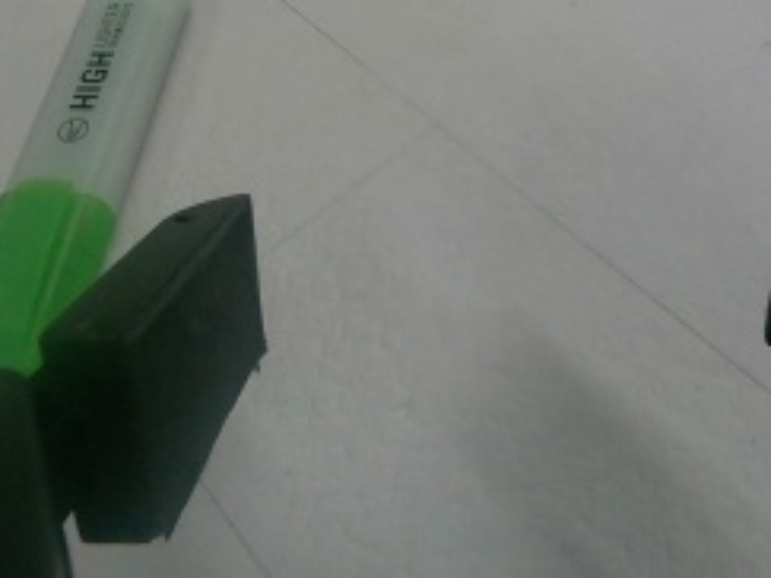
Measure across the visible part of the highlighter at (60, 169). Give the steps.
Actual size ≈ 2.4 cm
Edge pixels: (22, 152), (120, 196)
Size in the image = √((120 − 22)² + (196 − 152)²) = 107 px
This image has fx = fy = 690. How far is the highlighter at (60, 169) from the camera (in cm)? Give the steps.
Depth = focal length × actual size / size in the image = 690 × 2.4 / 107 = 15.5 cm
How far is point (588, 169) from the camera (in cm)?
17.2
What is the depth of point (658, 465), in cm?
13.4
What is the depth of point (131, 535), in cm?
6.9
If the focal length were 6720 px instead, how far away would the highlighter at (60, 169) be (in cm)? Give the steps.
Depth = focal length × actual size / size in the image = 6720 × 2.4 / 107 = 150.7 cm
